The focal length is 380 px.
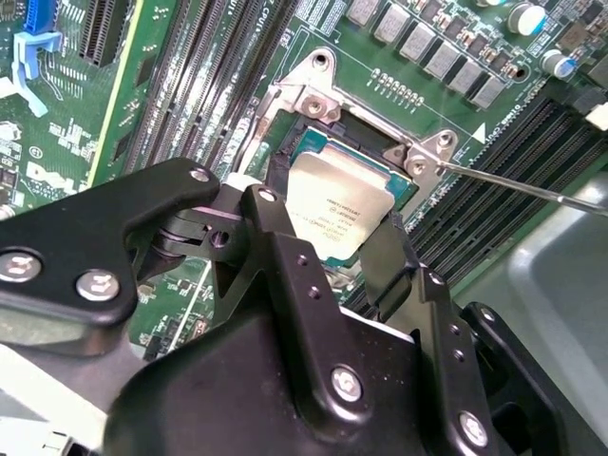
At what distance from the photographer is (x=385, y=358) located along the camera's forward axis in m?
0.084

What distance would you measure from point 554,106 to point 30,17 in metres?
0.177

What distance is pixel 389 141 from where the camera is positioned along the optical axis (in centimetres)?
14.4

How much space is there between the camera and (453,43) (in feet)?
0.404

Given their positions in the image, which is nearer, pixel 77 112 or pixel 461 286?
pixel 77 112

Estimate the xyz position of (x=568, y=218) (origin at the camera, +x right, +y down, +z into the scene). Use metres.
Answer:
(0.115, -0.003, 0.161)

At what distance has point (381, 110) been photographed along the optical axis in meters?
0.138

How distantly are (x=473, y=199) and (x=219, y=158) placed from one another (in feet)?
0.349

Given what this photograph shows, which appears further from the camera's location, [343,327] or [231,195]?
[231,195]

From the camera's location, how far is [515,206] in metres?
0.159

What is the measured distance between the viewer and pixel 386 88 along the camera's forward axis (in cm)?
13.4

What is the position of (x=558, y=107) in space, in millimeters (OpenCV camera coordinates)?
(92, -42, 134)

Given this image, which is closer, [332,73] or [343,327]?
[343,327]

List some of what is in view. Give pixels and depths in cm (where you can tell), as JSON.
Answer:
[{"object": "thin wire locking lever", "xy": [532, 188]}, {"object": "cpu", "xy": [337, 204], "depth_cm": 15.2}]

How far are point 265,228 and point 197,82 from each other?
0.068 m

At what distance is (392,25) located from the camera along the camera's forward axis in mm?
116

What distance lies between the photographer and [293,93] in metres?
0.134
